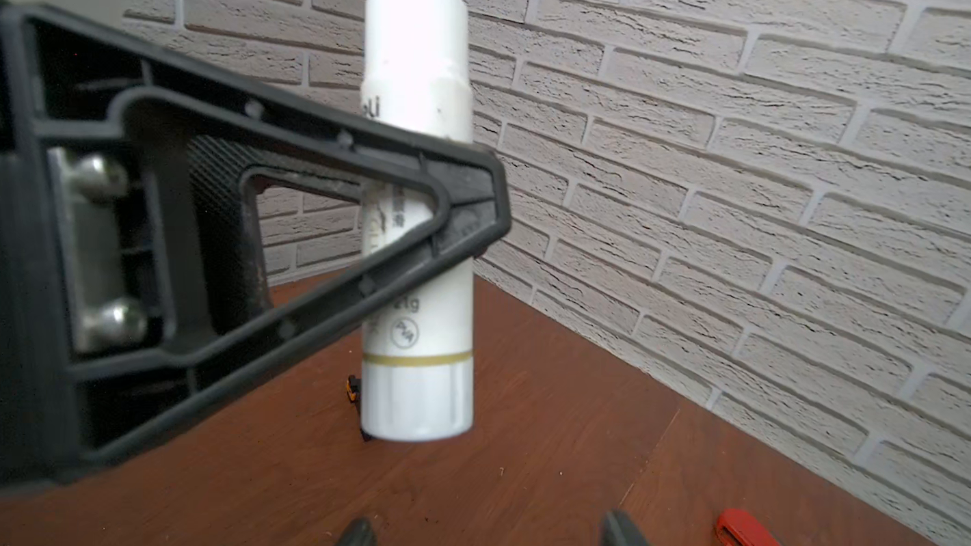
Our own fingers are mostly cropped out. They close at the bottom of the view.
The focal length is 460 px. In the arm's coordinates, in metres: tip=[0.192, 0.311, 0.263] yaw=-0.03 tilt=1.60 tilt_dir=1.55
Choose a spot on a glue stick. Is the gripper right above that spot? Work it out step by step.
Glue stick: pixel (416, 55)
Where the gripper would land: below the picture
Error right in the picture ≈ -0.029 m
Error up in the picture ≈ 0.041 m
Picture right, in the arm's axes = (cos(yaw), sin(yaw)) = (cos(-0.03), sin(-0.03)) = (1.000, -0.030)
Picture up, in the arm's axes = (-sin(yaw), cos(yaw)) = (0.030, 1.000)
Move = error right * picture right + error up * picture up = -0.029 * (1.000, -0.030) + 0.041 * (0.030, 1.000) = (-0.028, 0.042) m
New position = tip + move = (0.192, 0.311) + (-0.028, 0.042) = (0.164, 0.353) m
Length of the move = sqrt((-0.028)^2 + 0.042^2) = 0.050 m
Lined up (within 0.02 m)? 0.050 >= 0.02, so no
